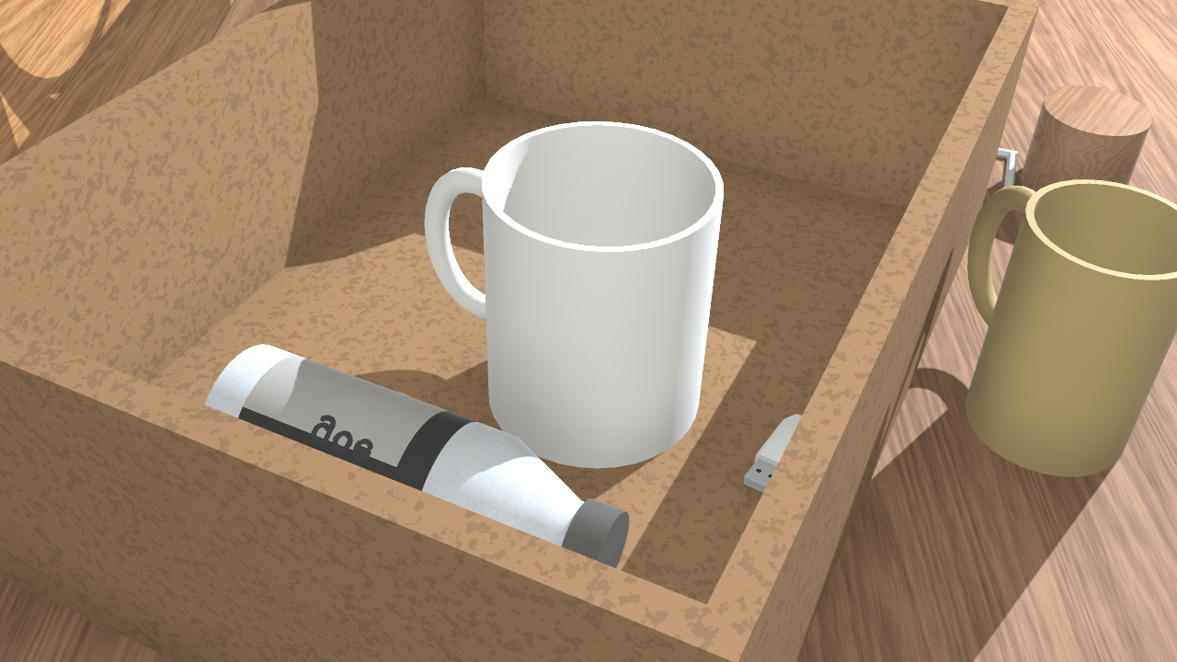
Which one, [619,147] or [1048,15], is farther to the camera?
[1048,15]

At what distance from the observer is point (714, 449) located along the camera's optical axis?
0.479m

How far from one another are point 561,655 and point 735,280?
11.99 inches

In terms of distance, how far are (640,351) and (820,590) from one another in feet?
0.346

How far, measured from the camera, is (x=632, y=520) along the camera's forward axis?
448mm

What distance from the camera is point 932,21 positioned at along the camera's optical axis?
0.558 m

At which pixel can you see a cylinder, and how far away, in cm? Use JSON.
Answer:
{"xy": [1085, 137], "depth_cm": 60.4}

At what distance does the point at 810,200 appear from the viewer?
624mm

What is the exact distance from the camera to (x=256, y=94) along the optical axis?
1.663ft

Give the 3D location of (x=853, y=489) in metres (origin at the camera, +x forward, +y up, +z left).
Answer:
(0.409, -0.055, -0.092)

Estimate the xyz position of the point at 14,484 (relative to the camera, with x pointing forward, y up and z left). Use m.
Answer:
(0.375, -0.048, 0.182)

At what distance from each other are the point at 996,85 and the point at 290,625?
340 mm

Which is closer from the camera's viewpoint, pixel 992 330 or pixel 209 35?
pixel 992 330

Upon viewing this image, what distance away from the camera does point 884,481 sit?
47.2 centimetres

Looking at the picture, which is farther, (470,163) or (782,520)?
(470,163)

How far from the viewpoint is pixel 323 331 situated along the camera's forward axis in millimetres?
529

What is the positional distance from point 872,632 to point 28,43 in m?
0.888

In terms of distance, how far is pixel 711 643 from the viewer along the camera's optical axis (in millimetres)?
266
